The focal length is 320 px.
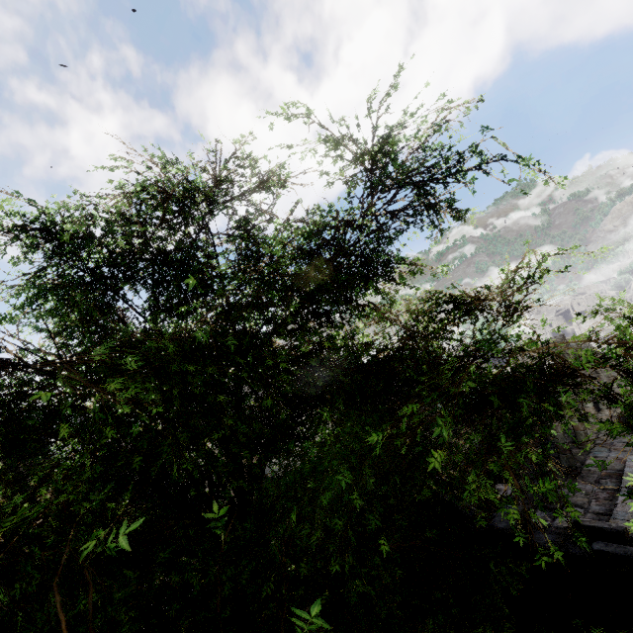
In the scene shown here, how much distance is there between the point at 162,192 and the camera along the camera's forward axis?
4520 mm

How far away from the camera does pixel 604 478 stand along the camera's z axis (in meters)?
14.5

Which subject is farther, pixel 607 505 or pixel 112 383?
pixel 607 505

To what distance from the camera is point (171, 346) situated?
3.01 meters

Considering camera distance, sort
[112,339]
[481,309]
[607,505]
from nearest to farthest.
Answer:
[112,339]
[481,309]
[607,505]

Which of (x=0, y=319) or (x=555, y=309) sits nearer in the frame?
(x=0, y=319)

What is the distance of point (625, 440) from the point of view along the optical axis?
57.8 feet

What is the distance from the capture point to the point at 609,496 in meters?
13.2

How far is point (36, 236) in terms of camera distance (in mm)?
3201

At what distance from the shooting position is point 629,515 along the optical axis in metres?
11.3

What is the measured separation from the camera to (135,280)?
430 cm

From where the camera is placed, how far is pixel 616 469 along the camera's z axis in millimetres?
14961

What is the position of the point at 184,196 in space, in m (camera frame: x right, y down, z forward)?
(-1.96, -1.79, 4.71)

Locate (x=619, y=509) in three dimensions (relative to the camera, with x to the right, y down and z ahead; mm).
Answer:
(11337, 7231, 11836)

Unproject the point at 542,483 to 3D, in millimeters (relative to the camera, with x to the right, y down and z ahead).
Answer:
(1523, 1123, 2133)

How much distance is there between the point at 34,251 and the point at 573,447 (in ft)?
81.2

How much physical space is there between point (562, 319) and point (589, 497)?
70507 millimetres

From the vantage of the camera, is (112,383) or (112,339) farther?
(112,339)

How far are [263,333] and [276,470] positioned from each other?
3437 cm

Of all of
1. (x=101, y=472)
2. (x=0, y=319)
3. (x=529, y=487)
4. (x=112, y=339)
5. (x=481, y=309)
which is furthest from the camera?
(x=481, y=309)

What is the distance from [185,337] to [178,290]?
4.55 ft

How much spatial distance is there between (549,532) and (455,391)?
4835mm

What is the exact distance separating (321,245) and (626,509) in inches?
634
